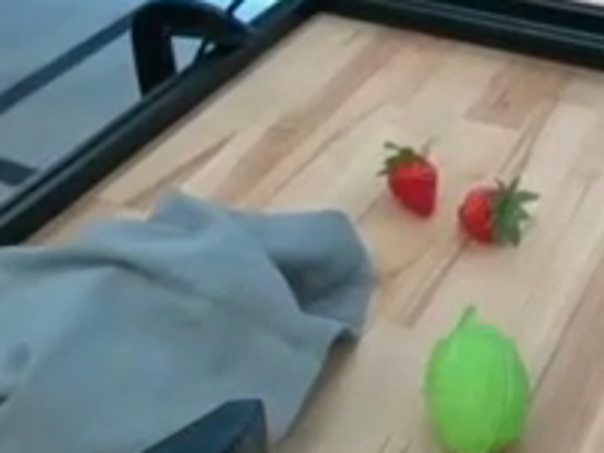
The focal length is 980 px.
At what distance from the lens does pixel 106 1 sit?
2.944 meters

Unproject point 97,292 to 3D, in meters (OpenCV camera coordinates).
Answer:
(-0.096, 0.032, 0.481)

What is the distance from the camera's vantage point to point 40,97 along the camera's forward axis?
8.286ft

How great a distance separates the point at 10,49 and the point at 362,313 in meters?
2.395

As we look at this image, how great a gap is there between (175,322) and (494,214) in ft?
0.665

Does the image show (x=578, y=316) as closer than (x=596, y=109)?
Yes

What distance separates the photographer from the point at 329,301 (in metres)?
0.536

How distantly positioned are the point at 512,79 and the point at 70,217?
33.6 cm

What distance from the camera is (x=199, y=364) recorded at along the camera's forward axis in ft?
1.510

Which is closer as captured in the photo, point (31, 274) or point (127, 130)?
point (31, 274)

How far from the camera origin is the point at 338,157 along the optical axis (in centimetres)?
66.6

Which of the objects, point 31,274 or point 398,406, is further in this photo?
point 31,274

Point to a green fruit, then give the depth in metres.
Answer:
(479,385), 0.433 metres

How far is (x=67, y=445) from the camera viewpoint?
0.429m

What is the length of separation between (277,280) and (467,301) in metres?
0.117

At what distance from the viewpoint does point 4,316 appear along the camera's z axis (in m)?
0.493

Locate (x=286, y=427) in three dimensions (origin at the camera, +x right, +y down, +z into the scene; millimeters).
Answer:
(-6, 92, 447)

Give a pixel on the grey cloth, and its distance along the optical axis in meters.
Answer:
(145, 331), 0.466 meters

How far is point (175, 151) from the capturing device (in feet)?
2.255
